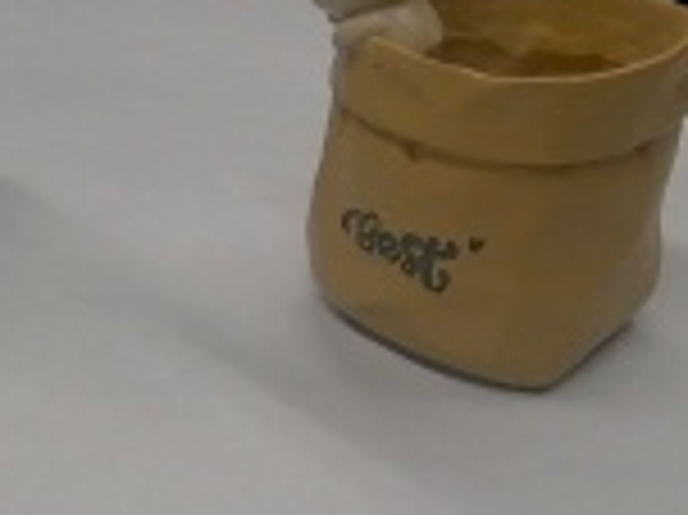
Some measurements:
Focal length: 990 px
the surface at (293, 230)/the surface at (152, 508) closer to camera: The surface at (152, 508).
the surface at (576, 111)/the surface at (289, 239) closer to camera: The surface at (576, 111).
the surface at (521, 439)/the surface at (34, 70) closer to camera: The surface at (521, 439).
the surface at (421, 143) camera depth: 218 mm.
direct distance the surface at (152, 508)–the surface at (289, 239): 120 mm.
